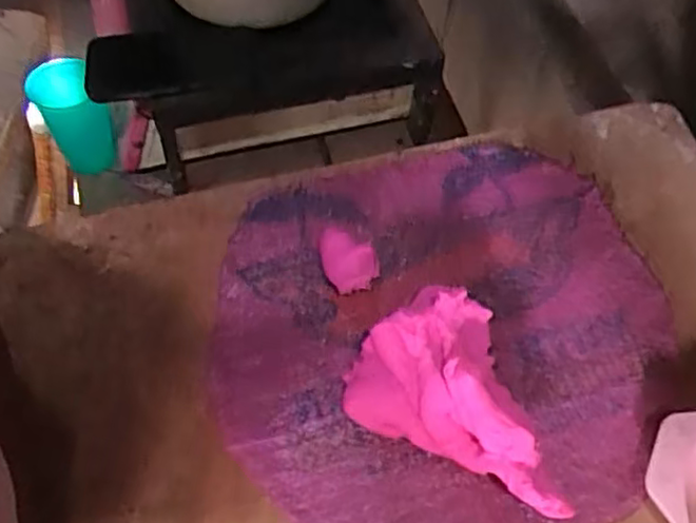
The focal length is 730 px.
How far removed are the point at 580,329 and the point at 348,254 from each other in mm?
181

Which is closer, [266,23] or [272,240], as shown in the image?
[272,240]

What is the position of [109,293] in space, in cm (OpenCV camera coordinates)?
(-17.4, 2.3, 52.8)

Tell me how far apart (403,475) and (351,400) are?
65 mm

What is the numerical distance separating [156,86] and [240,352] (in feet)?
1.02

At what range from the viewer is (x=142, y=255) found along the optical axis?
543 mm

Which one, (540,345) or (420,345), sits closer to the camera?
(420,345)

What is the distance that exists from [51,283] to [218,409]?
0.526 ft

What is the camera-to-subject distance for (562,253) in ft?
1.87

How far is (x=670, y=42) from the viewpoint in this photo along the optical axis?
777 millimetres

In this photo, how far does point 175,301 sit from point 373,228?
162 mm

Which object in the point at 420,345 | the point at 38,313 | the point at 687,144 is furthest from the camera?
the point at 687,144

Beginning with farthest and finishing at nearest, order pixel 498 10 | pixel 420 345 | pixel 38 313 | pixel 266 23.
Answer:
pixel 498 10
pixel 266 23
pixel 38 313
pixel 420 345

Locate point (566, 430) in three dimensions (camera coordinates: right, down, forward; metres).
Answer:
(0.150, 0.116, 0.498)

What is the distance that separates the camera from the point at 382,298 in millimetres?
541

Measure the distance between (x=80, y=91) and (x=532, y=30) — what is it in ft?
1.84

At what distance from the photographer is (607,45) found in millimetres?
843

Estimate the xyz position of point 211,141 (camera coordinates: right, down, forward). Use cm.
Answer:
(-15.3, -13.4, 81.4)

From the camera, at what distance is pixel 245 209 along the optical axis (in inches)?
21.83

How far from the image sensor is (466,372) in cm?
44.6

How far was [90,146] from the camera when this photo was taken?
0.81m

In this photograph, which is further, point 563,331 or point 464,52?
point 464,52

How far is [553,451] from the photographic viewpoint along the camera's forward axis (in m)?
0.49
